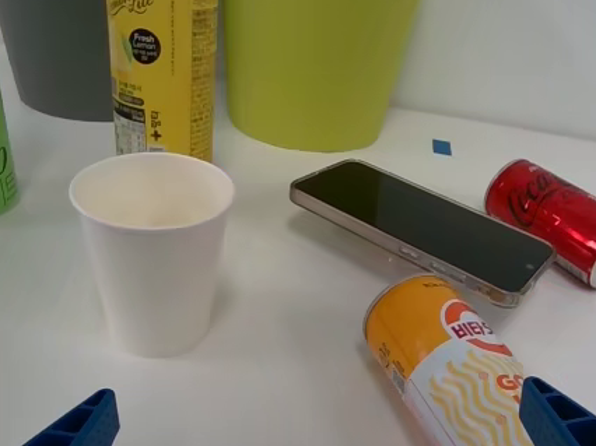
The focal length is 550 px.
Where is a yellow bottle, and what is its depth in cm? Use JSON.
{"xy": [161, 30], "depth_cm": 30.5}
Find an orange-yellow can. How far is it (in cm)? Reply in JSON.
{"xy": [476, 420], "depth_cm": 20.6}
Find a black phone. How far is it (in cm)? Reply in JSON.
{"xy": [421, 229], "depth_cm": 33.4}
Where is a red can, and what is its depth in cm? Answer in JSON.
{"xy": [567, 223], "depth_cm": 37.1}
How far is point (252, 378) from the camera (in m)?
0.27
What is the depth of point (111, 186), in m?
0.26
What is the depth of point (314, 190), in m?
0.36
